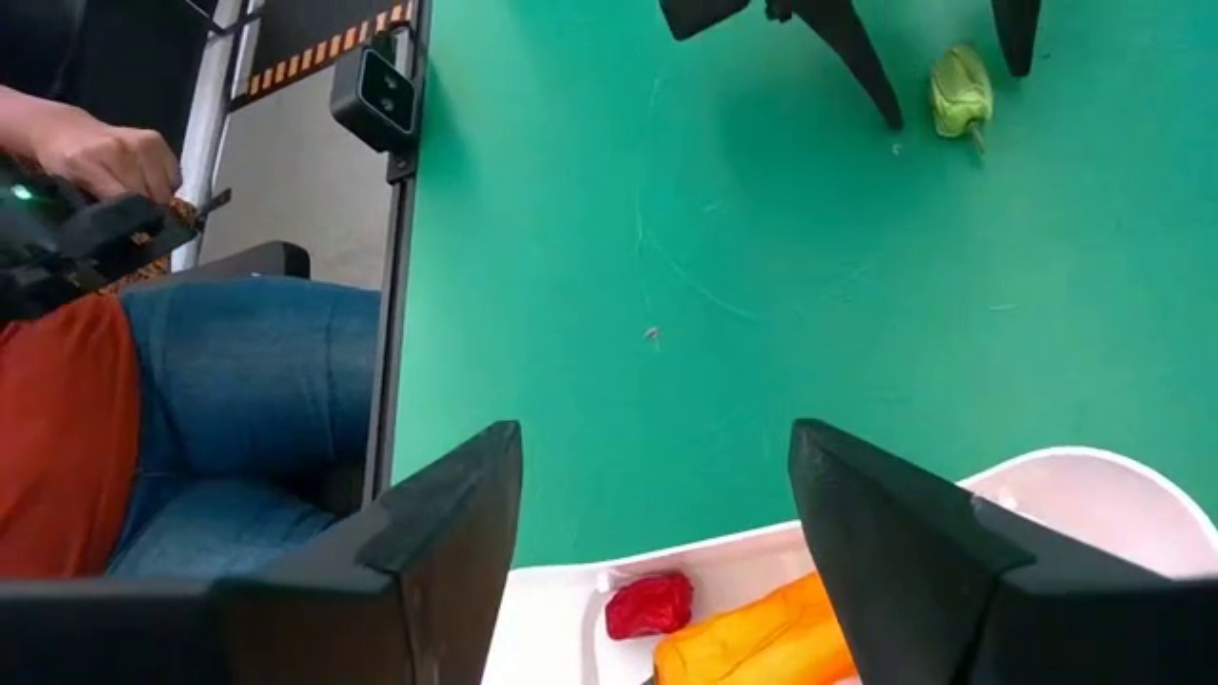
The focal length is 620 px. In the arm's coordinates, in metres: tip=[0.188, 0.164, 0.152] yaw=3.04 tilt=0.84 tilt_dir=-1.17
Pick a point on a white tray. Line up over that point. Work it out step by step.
White tray: at (1066, 499)
Going straight down, the gripper lands at: (825, 514)
Offset right in the picture ~ 0.070 m
Offset up in the picture ~ -0.004 m
Picture right, in the arm's axes = (cos(yaw), sin(yaw)) = (cos(3.04), sin(3.04)) = (-0.995, 0.101)
Picture up, in the arm's axes = (-sin(yaw), cos(yaw)) = (-0.101, -0.995)
Move = offset right * picture right + offset up * picture up = 0.070 * (-0.995, 0.101) + (-0.004) * (-0.101, -0.995) = (-0.069, 0.011) m
Goal = tip + move = (0.188, 0.164) + (-0.069, 0.011) = (0.119, 0.175) m
Length of the move = sqrt((-0.069)**2 + 0.011**2) = 0.070 m
Already lined up (within 0.02 m)? 0.070 >= 0.02, so no
